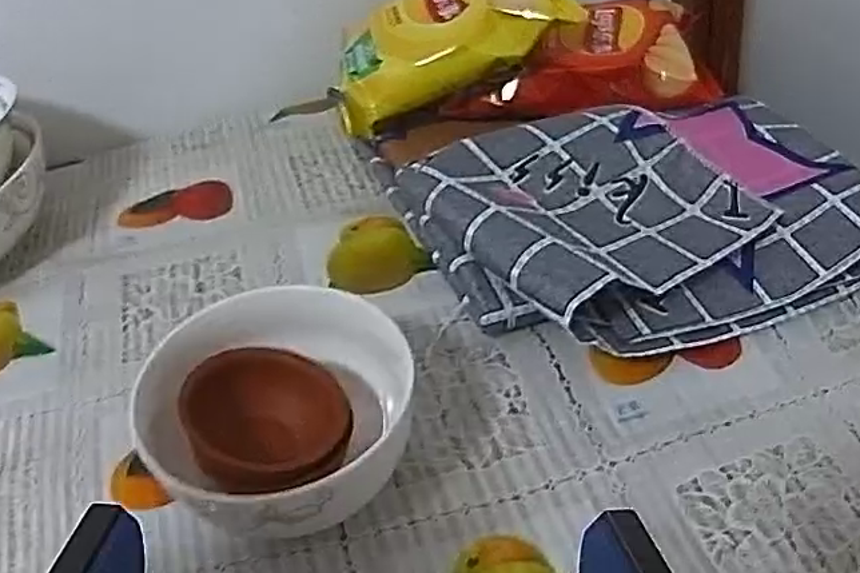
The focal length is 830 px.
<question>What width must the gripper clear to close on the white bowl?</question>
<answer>About 119 millimeters across.</answer>
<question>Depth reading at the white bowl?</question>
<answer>The white bowl sits about 363 millimeters away.</answer>
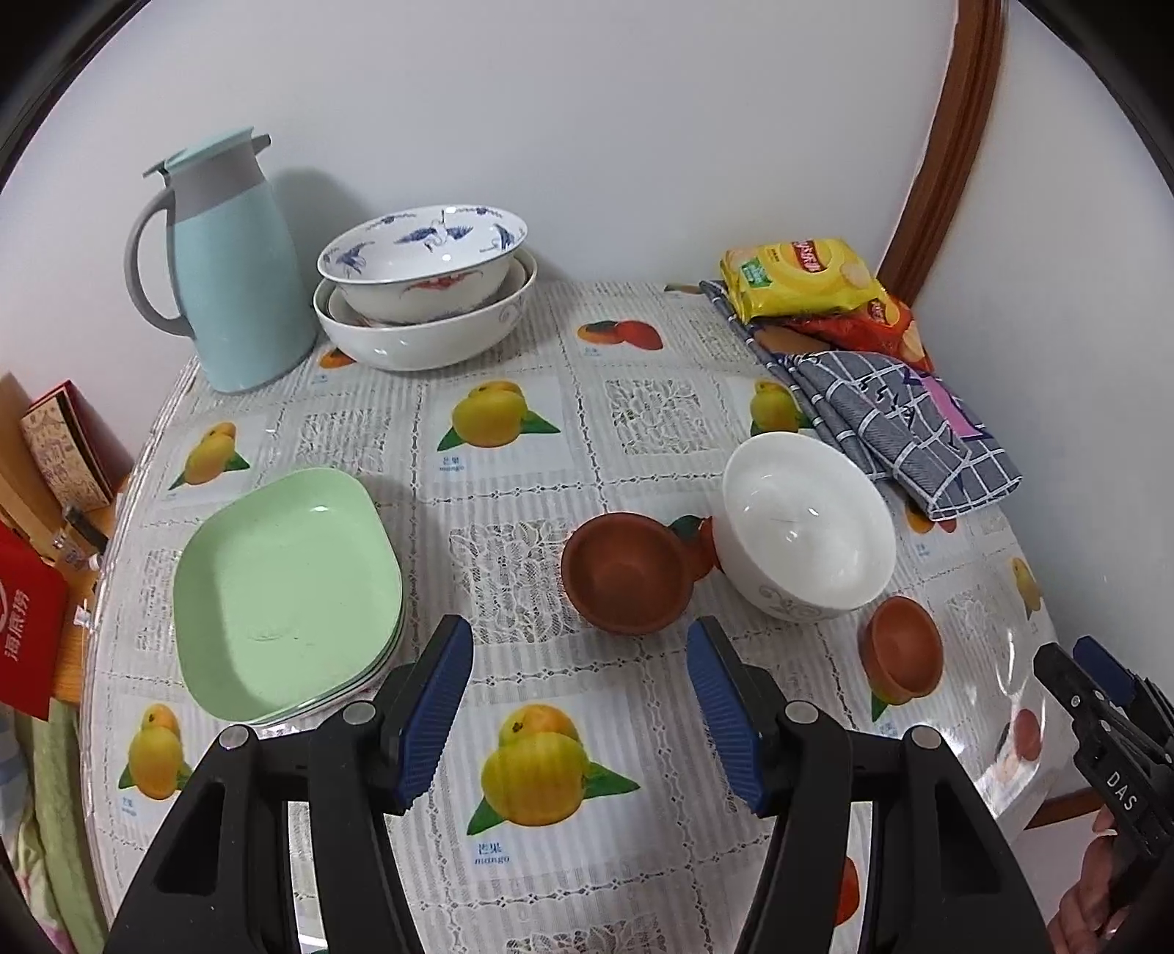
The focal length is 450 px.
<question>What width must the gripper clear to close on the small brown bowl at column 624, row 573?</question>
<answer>About 72 millimeters across.</answer>
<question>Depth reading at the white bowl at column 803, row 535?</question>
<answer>The white bowl at column 803, row 535 sits about 284 millimeters away.</answer>
